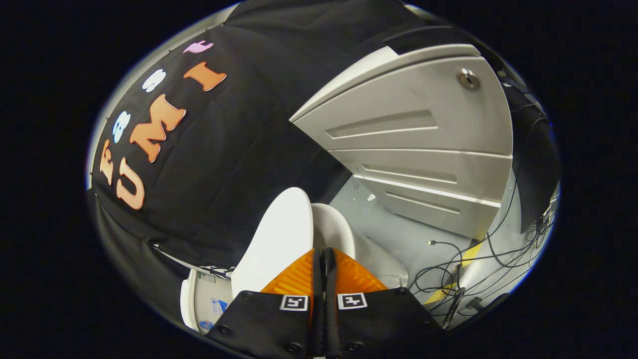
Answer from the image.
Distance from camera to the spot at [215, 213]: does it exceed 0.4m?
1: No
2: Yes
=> 2
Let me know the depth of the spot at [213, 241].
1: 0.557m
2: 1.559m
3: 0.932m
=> 3
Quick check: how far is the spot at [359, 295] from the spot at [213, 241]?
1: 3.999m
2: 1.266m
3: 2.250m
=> 2
